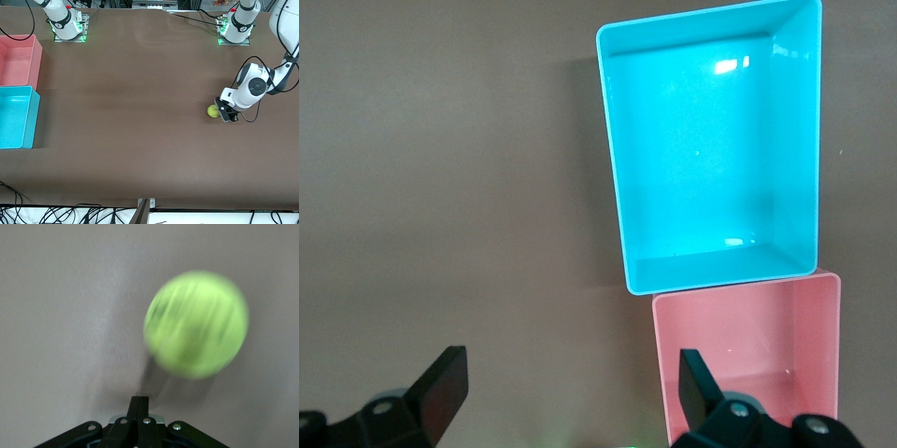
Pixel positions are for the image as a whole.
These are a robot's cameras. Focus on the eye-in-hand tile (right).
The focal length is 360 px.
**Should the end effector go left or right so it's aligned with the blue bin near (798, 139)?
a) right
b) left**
a)

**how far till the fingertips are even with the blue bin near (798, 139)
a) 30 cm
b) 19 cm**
a)

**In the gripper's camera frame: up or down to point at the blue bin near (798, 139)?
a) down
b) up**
b)

